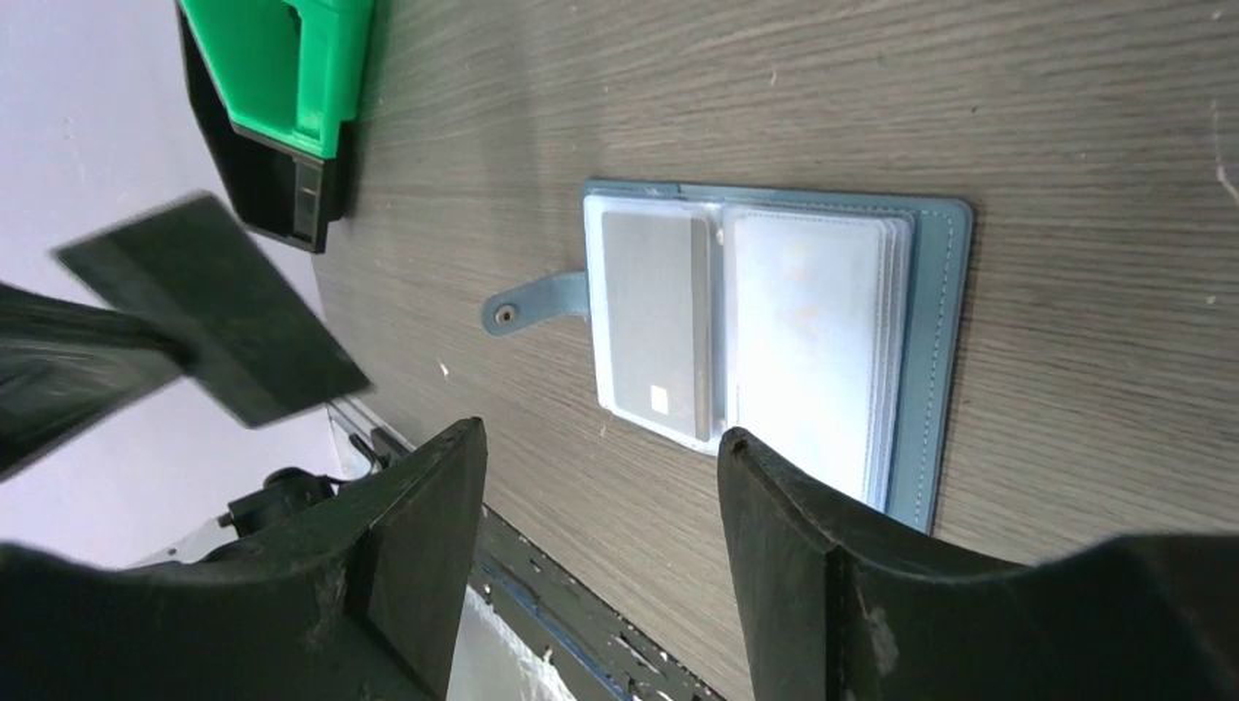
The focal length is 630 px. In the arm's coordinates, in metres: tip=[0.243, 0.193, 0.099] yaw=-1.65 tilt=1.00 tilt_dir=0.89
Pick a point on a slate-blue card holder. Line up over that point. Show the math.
Slate-blue card holder: at (773, 342)
Where the gripper would land: (804, 357)
Error right in the image ≈ -0.011 m
Error up in the image ≈ 0.001 m
Image right, in the arm's axes = (cos(yaw), sin(yaw)) = (cos(-1.65), sin(-1.65)) = (-0.079, -0.997)
Image up, in the arm's axes = (-sin(yaw), cos(yaw)) = (0.997, -0.079)
Move = error right × image right + error up × image up = -0.011 × (-0.079, -0.997) + 0.001 × (0.997, -0.079) = (0.002, 0.011) m
New position = tip + move = (0.243, 0.193) + (0.002, 0.011) = (0.245, 0.204) m
Length of the move = √(0.002² + 0.011²) = 0.011 m
Lined up before the move (within 0.02 m)? 0.011 < 0.02, so yes
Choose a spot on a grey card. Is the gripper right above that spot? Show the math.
Grey card: at (653, 320)
Where the gripper would land: (804, 357)
Error right in the image ≈ -0.067 m
Error up in the image ≈ -0.005 m, ignoring height (the point only appears above the landing spot because of the viewpoint)
Image right, in the arm's axes = (cos(yaw), sin(yaw)) = (cos(-1.65), sin(-1.65)) = (-0.079, -0.997)
Image up, in the arm's axes = (-sin(yaw), cos(yaw)) = (0.997, -0.079)
Move = error right × image right + error up × image up = -0.067 × (-0.079, -0.997) + (-0.005) × (0.997, -0.079) = (0.000, 0.067) m
New position = tip + move = (0.243, 0.193) + (0.000, 0.067) = (0.243, 0.260) m
Length of the move = √(0.000² + 0.067²) = 0.067 m
Lined up (within 0.02 m)? 0.067 ≥ 0.02, so no
